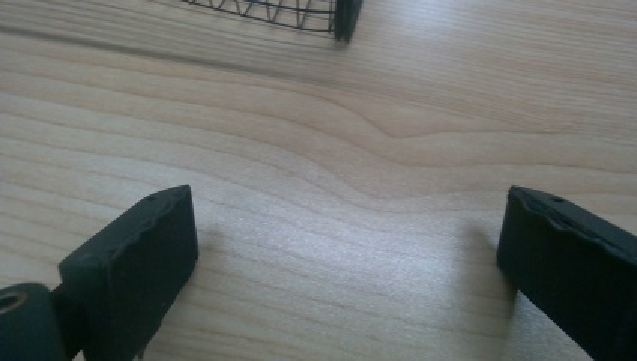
Of the two, the spot at pixel (528, 319) and the spot at pixel (199, 116), the farther is the spot at pixel (199, 116).
The additional distance from the camera to the spot at pixel (132, 30), beyond the spot at pixel (537, 291), is 7.6 centimetres.
The distance separating the spot at pixel (132, 30) and the spot at pixel (248, 69) is roughly 6.2 centimetres.
Of the spot at pixel (302, 45) and the spot at pixel (304, 148), the camera is closer to the spot at pixel (304, 148).
The distance from the camera to the spot at pixel (248, 69) is 14.1 centimetres.
The spot at pixel (199, 116) lies at a distance from the spot at pixel (528, 319) of about 13.4 centimetres.
